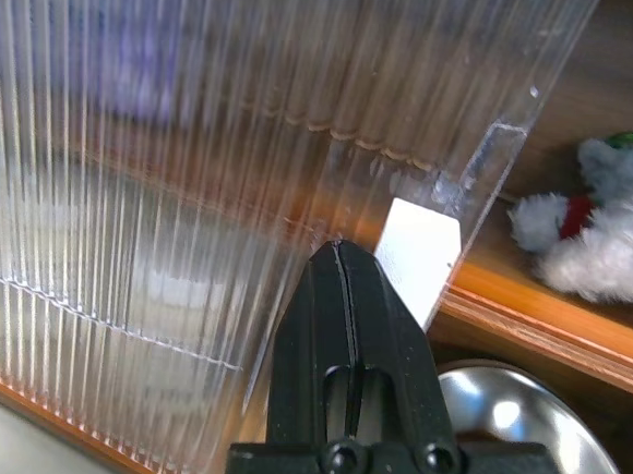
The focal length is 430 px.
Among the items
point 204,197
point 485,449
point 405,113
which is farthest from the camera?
point 204,197

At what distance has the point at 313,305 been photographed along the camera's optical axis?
0.268ft

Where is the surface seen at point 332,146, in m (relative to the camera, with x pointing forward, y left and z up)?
(0.118, -0.004, 0.025)

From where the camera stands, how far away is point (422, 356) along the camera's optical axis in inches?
2.85

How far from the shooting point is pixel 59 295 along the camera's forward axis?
18.3 cm

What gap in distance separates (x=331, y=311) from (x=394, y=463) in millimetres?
28

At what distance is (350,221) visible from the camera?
0.122 m

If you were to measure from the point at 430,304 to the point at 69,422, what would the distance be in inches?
8.94

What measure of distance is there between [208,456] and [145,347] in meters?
0.068

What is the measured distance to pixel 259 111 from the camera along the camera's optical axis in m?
0.122

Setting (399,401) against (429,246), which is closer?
(399,401)

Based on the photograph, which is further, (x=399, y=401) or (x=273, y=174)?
(x=273, y=174)

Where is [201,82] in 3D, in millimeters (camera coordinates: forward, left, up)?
(123, 33, 45)

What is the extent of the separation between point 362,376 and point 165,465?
0.201 m

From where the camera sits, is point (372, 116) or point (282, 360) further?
point (372, 116)

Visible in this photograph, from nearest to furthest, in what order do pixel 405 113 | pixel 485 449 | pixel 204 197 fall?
pixel 485 449
pixel 405 113
pixel 204 197

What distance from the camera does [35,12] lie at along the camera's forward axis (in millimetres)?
134

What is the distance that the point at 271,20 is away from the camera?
0.366 ft

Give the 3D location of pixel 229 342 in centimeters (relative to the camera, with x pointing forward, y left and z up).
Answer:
(16.0, 3.2, -4.0)

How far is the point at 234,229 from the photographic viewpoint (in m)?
0.138

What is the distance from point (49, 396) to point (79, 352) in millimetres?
59

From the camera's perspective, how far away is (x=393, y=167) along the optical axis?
11.2 centimetres
